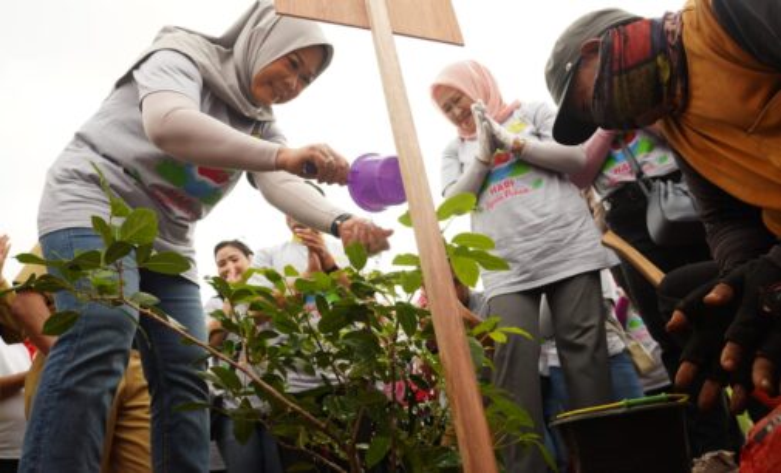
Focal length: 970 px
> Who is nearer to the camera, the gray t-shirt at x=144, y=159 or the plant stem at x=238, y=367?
Pretty sure it's the plant stem.
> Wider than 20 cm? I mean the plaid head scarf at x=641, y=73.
yes
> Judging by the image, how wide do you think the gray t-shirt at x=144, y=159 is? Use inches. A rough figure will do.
About 20 in across.
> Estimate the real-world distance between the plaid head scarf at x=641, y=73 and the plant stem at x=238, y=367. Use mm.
It's about 1004 mm.
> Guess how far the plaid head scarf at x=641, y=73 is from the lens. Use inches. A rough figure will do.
The plaid head scarf at x=641, y=73 sits about 78 in away.
